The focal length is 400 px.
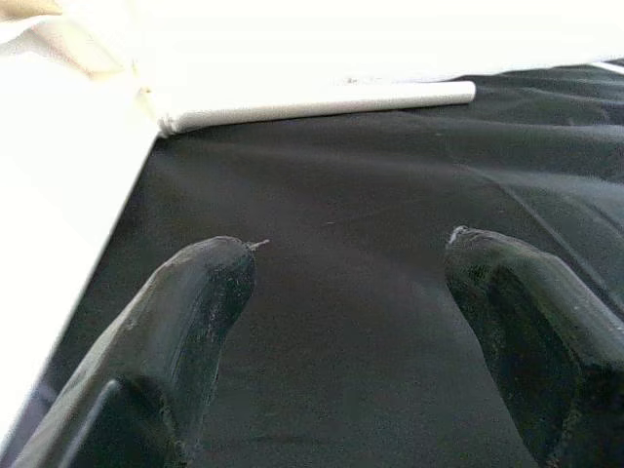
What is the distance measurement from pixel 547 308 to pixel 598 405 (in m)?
0.015

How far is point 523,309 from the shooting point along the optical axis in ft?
0.225

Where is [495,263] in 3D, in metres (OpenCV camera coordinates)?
(0.035, 0.006, 0.077)

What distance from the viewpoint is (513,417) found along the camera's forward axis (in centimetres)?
7.3

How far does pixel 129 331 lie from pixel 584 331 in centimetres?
6.9

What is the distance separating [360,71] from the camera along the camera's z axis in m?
0.608

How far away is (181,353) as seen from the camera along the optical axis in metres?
0.061

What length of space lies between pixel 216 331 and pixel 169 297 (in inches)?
0.54

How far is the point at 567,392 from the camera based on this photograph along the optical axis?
61 mm

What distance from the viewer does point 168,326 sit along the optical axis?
62mm

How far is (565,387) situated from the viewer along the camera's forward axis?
0.061m

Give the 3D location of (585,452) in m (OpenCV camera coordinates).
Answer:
(0.039, 0.032, 0.058)

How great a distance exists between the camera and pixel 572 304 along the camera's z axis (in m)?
0.062

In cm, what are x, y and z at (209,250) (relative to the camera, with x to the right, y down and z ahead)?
(-2.2, 0.4, 8.3)

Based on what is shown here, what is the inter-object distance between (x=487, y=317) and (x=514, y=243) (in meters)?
0.016

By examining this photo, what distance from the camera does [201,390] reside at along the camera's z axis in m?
0.071

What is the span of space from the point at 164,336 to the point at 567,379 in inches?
2.44
